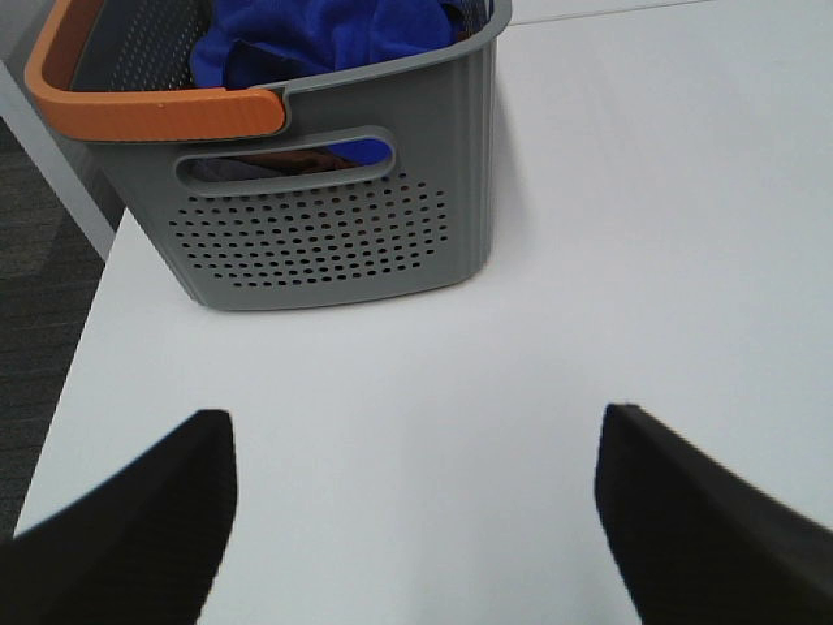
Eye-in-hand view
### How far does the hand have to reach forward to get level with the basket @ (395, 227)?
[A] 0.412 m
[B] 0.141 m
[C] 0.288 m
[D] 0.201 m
C

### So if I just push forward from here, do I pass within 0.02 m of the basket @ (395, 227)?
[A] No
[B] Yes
A

